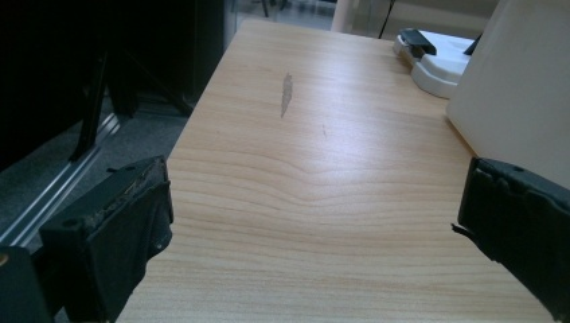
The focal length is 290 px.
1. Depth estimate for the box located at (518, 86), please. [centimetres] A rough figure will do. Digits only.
23
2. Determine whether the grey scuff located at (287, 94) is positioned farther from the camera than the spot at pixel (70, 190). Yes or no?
No.
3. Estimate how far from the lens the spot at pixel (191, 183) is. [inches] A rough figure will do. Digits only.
8
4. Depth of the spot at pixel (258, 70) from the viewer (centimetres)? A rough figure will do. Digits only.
35
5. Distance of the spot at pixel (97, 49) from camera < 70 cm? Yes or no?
No.
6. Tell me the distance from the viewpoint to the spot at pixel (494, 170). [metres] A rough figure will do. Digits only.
0.08
